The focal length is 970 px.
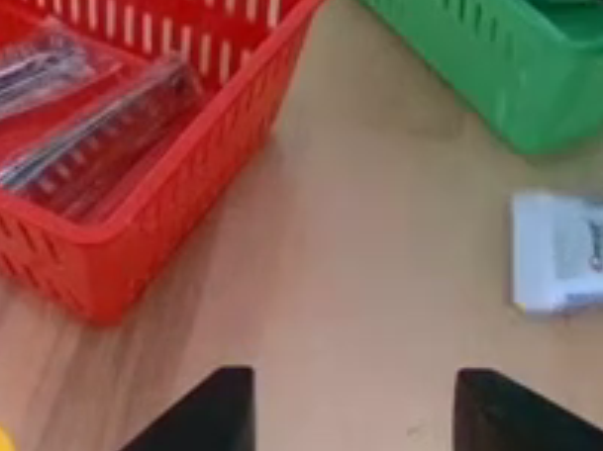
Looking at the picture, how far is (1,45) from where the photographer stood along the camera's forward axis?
1.009ft

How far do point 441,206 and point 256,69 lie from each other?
0.077 m

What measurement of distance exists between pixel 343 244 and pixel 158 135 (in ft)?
0.215

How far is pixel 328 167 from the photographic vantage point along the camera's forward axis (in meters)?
0.287

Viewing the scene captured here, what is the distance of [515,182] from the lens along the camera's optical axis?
287 mm

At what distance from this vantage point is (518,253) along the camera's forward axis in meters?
0.265

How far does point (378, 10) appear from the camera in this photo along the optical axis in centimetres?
32.2

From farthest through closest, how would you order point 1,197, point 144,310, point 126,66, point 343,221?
point 126,66, point 343,221, point 144,310, point 1,197

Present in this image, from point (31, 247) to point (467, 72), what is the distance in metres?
0.146

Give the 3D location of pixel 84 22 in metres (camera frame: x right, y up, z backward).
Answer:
(-0.070, 0.065, -0.308)

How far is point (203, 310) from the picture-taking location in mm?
253

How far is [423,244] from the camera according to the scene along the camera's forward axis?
271 millimetres

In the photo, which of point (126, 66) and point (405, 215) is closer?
point (405, 215)

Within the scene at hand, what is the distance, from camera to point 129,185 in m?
0.274

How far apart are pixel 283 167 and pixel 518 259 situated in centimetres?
7.3

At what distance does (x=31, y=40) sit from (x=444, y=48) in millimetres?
131

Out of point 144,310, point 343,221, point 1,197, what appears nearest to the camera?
point 1,197

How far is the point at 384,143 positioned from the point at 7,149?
0.112 m

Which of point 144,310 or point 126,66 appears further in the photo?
point 126,66

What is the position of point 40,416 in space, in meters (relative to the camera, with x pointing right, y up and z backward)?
(-0.064, -0.047, -0.230)

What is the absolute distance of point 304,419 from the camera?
234 millimetres

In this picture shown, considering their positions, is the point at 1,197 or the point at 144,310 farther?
the point at 144,310

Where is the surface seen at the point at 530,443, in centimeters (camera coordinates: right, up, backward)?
(2.0, -1.9, -8.4)
